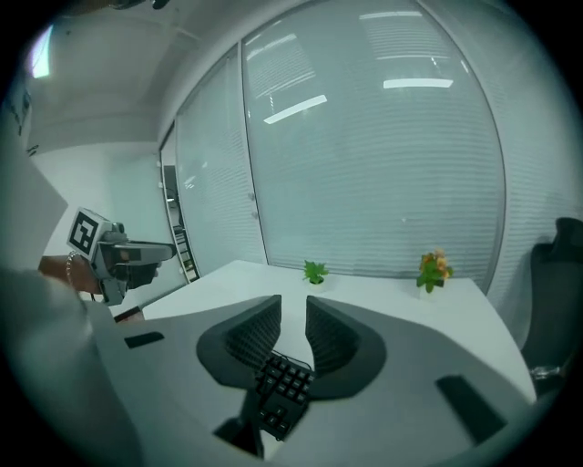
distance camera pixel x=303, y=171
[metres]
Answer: 0.526 m
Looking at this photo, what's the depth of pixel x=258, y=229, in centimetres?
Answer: 68.9 cm
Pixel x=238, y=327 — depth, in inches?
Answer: 2.4 in
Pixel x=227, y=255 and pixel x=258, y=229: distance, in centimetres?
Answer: 37.0 cm
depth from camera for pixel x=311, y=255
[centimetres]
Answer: 59.9 cm
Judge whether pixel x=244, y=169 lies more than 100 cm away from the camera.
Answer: no
